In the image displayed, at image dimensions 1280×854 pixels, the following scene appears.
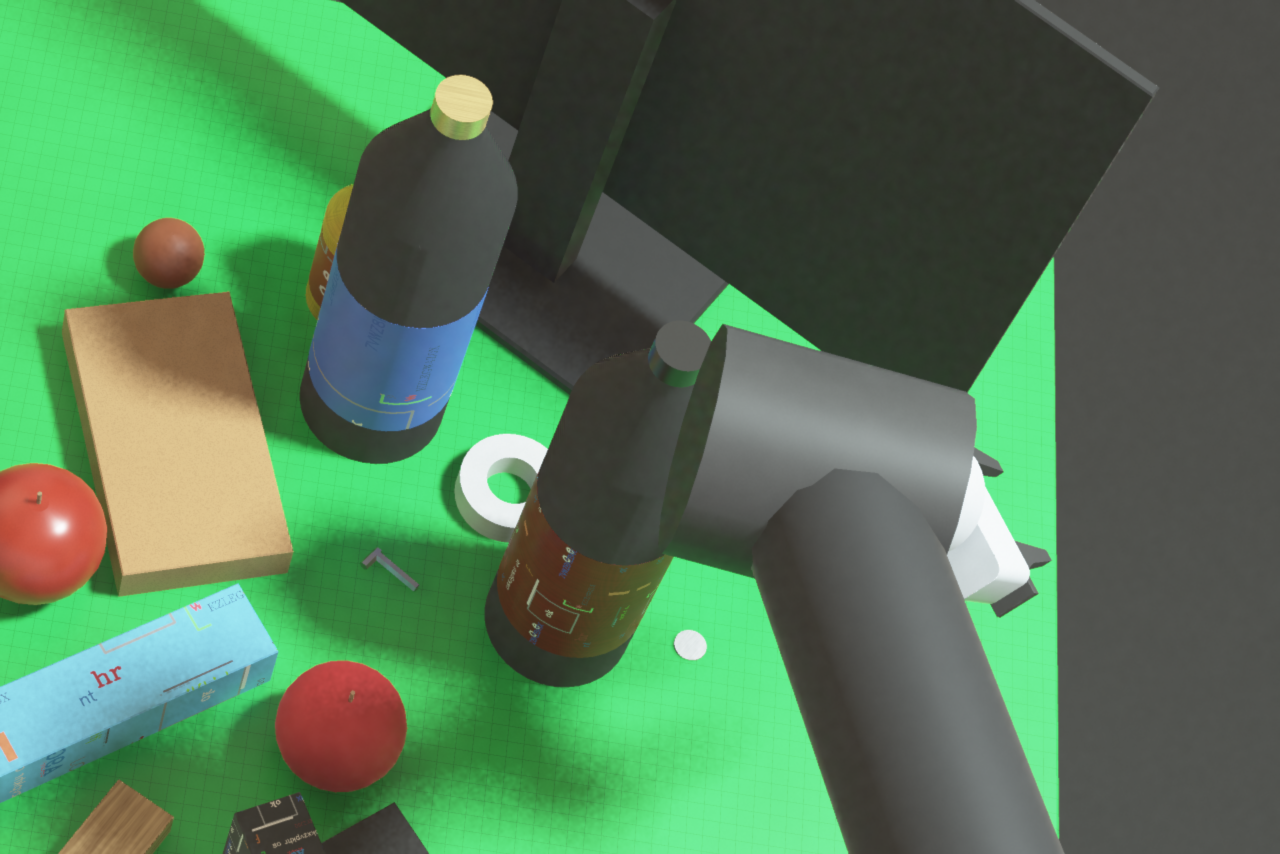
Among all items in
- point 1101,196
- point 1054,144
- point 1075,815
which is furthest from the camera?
point 1101,196

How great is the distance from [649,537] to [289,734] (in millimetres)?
230

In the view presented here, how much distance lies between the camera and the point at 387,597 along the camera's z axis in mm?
1768

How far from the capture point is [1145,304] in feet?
9.99

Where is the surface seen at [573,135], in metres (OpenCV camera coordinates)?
(-0.039, -0.171, 1.781)

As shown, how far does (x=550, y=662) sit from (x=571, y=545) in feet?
0.42

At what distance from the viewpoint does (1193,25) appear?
3.25m

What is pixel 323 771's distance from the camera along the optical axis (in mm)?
1655

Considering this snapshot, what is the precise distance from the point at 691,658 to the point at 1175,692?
1137 millimetres

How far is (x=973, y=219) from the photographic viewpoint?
166.5cm

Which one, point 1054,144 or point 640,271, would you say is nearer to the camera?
point 1054,144

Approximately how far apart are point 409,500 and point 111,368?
0.628 ft

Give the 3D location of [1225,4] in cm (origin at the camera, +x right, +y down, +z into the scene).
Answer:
(63.4, -45.7, 327.7)

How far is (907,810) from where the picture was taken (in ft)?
4.00

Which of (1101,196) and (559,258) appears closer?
(559,258)

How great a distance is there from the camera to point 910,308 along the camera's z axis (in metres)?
1.75

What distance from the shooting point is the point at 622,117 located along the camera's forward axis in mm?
1759
